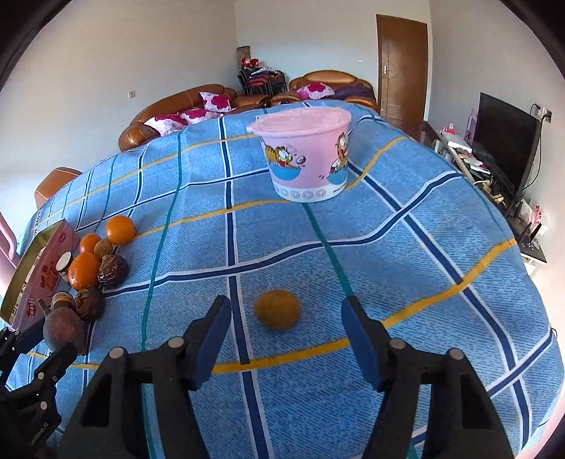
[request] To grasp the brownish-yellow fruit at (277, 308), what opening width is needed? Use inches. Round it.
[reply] 1 inch
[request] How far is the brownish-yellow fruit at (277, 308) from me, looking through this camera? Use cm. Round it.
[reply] 13 centimeters
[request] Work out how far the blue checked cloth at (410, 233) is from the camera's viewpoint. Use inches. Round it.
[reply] 6 inches
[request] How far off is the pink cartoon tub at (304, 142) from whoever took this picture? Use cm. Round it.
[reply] 17 centimeters
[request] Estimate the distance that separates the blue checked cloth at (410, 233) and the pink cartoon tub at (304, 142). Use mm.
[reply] 116 millimeters
